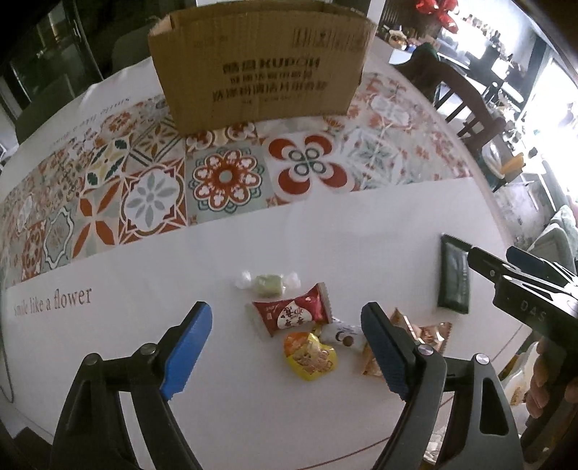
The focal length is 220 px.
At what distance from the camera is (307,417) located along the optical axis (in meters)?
0.149

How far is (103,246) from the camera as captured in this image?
0.610 feet

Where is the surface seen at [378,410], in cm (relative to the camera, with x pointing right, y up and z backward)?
(8.5, -15.2, -15.1)

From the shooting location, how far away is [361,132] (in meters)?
0.256

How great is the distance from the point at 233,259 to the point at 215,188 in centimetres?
7.9

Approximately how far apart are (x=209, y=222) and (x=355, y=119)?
0.239 meters

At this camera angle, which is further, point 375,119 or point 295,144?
point 375,119

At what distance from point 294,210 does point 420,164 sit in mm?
194

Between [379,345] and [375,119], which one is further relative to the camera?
[375,119]

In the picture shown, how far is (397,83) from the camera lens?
327 millimetres

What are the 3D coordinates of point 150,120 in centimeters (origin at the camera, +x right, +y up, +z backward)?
(-20.8, 19.2, -25.1)

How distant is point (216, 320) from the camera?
17.3cm

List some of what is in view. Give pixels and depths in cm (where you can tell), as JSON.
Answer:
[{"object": "red packet", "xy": [293, 313], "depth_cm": 16.2}, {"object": "orange packet", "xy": [423, 336]}, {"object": "patterned runner", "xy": [217, 177], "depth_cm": 21.9}, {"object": "yellow packet", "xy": [311, 358], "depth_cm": 15.3}, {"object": "pale green candy", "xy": [269, 284], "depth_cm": 17.7}, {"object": "open cardboard box", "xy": [258, 69], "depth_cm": 17.2}]

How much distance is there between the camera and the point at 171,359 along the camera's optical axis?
0.213 ft

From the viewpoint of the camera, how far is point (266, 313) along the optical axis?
0.543 feet

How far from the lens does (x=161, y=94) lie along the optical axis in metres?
0.276

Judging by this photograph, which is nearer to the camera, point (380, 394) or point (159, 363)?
point (159, 363)

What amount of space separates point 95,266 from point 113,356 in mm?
99
